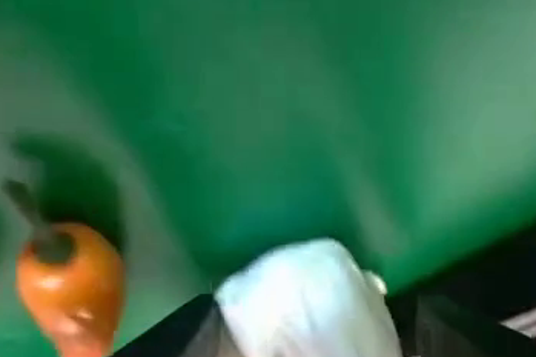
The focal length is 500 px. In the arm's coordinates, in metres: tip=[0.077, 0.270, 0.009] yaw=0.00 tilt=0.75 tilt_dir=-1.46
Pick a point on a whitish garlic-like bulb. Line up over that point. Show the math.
Whitish garlic-like bulb: at (309, 326)
Spot straight below the gripper: (331, 322)
Error right in the picture ≈ -0.006 m
Error up in the picture ≈ 0.015 m
Picture right, in the arm's axes = (cos(yaw), sin(yaw)) = (cos(0.00), sin(0.00)) = (1.000, 0.000)
Picture up, in the arm's axes = (-sin(yaw), cos(yaw)) = (0.000, 1.000)
Move = error right × picture right + error up × picture up = -0.006 × (1.000, 0.000) + 0.015 × (0.000, 1.000) = (-0.006, 0.015) m
New position = tip + move = (0.077, 0.270) + (-0.006, 0.015) = (0.071, 0.285) m
Length of the move = √((-0.006)² + 0.015²) = 0.016 m
Lined up before the move (within 0.02 m)? 0.016 < 0.02, so yes
